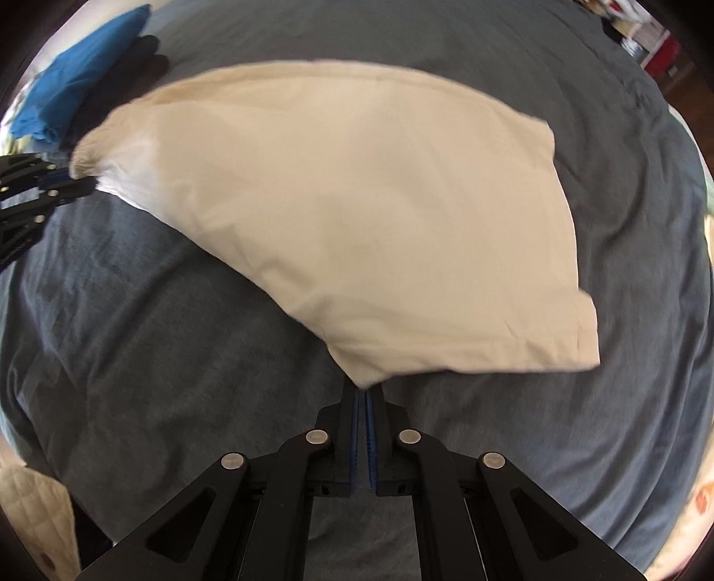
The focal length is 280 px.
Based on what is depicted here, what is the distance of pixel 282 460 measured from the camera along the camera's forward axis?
64 millimetres

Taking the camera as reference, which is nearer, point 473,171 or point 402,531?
point 402,531

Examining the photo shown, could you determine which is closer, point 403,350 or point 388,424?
point 388,424

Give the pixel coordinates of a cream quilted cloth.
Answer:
[31,513]

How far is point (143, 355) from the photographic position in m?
0.125

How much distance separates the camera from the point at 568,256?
137 mm

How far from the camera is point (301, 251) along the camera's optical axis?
12.4 cm

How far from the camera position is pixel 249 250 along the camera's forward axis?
12.4 centimetres

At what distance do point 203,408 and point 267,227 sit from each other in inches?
3.96

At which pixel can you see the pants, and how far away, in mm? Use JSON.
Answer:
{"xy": [379, 214], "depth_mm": 130}

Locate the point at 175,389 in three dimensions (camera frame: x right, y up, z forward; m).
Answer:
(-0.101, -0.045, 0.123)

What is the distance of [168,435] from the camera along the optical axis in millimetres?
119

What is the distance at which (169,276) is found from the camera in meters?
0.131

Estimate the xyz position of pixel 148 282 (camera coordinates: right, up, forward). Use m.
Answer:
(-0.127, 0.016, 0.131)

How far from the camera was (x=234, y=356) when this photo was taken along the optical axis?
12.7cm

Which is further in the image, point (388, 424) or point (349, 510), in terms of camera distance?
point (349, 510)

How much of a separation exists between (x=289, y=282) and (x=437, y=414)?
0.316 feet

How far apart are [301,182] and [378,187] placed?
4.0 cm

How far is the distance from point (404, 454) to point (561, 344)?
112mm
